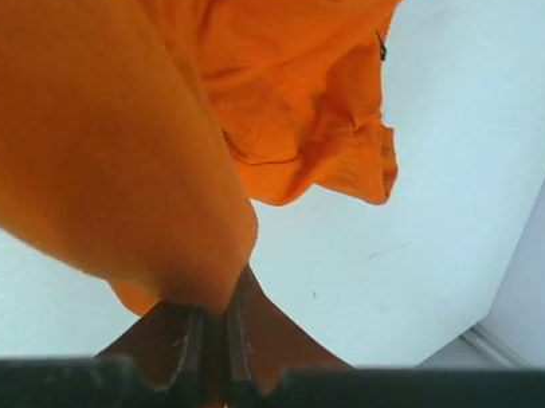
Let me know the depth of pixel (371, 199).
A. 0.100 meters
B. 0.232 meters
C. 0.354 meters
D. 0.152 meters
C

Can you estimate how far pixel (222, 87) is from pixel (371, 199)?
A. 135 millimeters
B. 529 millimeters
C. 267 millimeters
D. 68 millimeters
A

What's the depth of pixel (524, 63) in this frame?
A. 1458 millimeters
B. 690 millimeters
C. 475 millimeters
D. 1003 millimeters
C

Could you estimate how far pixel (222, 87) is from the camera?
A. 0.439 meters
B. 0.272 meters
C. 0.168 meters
B

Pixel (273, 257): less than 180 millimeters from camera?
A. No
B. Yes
A

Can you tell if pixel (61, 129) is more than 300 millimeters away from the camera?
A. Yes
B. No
B

